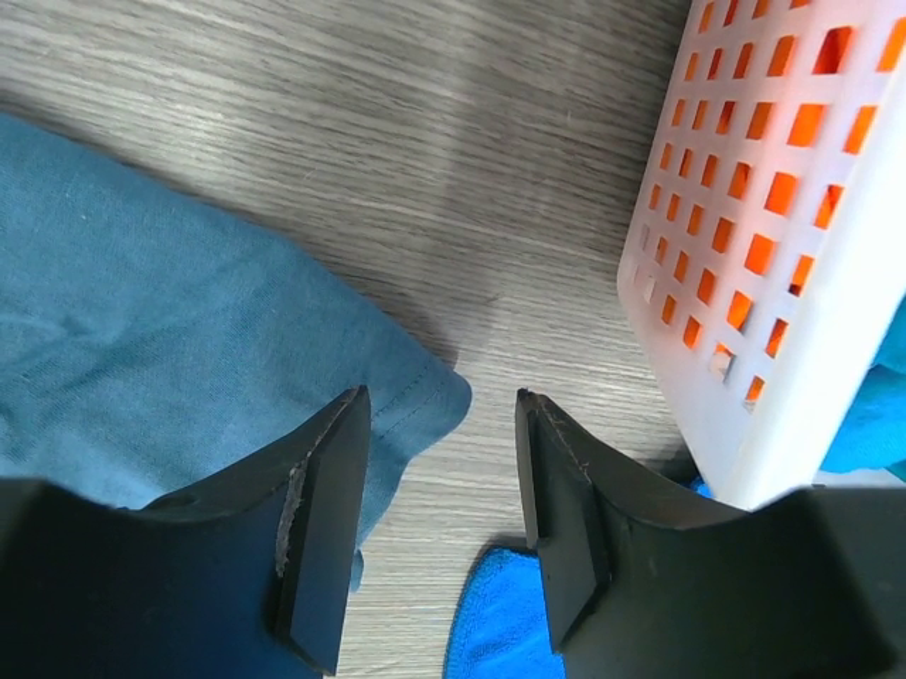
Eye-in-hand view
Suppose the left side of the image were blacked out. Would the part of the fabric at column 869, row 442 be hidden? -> no
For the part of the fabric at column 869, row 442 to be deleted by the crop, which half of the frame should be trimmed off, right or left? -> right
